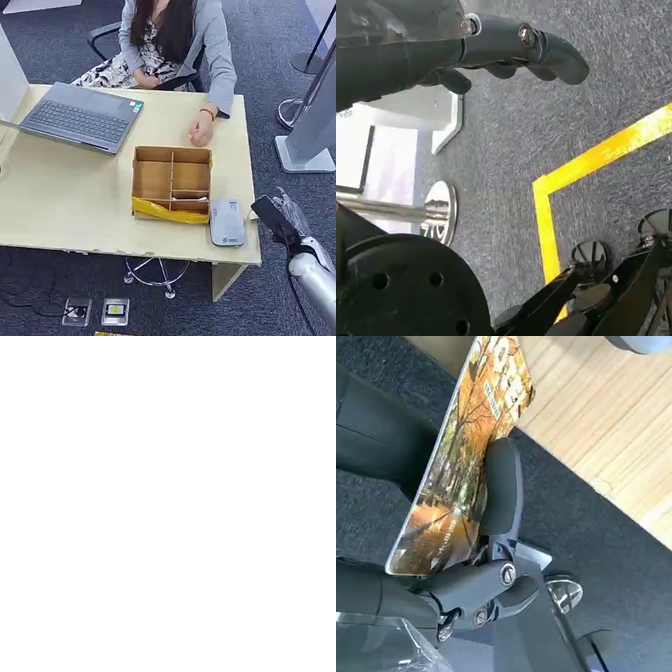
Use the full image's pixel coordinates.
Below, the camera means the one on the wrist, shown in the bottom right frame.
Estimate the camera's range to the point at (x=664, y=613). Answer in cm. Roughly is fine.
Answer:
That's 199 cm.
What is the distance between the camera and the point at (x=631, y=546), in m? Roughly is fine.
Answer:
1.48 m, roughly.
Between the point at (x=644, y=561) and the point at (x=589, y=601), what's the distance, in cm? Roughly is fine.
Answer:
roughly 35 cm
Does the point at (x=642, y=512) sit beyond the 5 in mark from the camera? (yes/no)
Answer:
yes
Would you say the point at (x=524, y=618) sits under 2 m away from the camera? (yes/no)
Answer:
yes
